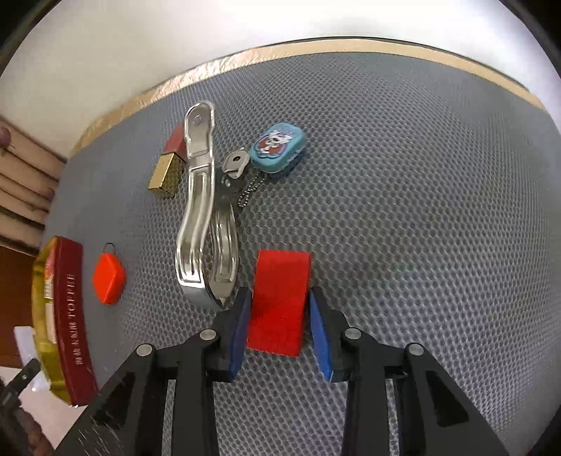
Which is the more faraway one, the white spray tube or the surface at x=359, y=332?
No white spray tube in view
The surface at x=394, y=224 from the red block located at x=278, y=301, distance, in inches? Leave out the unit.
3.1
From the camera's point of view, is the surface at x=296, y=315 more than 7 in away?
No
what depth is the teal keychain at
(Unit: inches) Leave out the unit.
5.2
